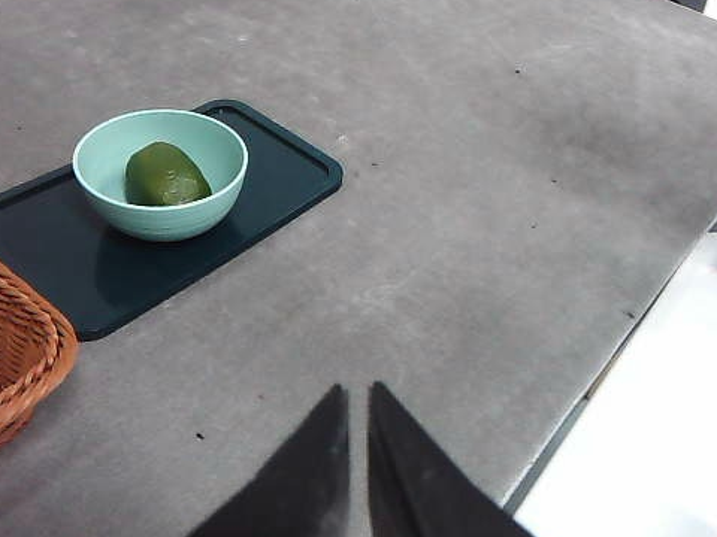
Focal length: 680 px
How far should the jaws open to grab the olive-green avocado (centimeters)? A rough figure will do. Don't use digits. Five centimetres.
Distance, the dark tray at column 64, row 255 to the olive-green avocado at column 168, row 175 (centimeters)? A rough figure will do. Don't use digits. Nine centimetres.
